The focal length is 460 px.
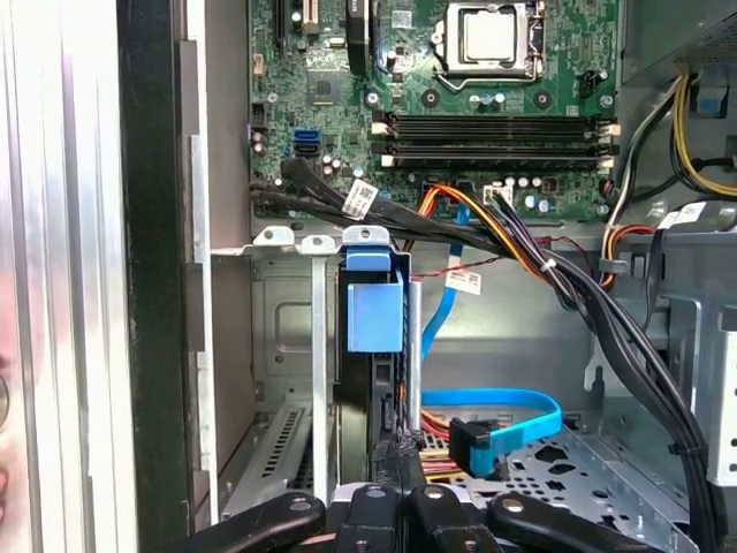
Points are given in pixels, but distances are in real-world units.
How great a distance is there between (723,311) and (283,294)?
25.5 cm

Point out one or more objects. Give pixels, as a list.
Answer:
- blue flat cable [530,431]

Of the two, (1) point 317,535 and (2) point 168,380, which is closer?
(1) point 317,535

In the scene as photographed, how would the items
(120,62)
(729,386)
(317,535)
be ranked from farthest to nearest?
(729,386)
(120,62)
(317,535)

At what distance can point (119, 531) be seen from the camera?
1.146 ft

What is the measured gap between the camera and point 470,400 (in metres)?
0.224

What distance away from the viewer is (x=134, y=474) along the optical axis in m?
0.161

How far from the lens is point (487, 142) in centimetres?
30.2

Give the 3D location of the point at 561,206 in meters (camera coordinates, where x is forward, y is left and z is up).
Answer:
(0.310, -0.132, 0.052)

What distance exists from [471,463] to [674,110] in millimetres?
276

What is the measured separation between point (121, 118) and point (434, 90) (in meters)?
0.209

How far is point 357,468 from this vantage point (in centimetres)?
18.3

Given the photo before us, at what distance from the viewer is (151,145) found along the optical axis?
0.151m

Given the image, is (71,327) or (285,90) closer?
(285,90)

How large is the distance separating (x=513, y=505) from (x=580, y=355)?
0.259 metres

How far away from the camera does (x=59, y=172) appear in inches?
12.78

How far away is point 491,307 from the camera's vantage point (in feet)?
1.093

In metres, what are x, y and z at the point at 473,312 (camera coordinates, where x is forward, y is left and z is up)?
(0.333, -0.078, -0.022)
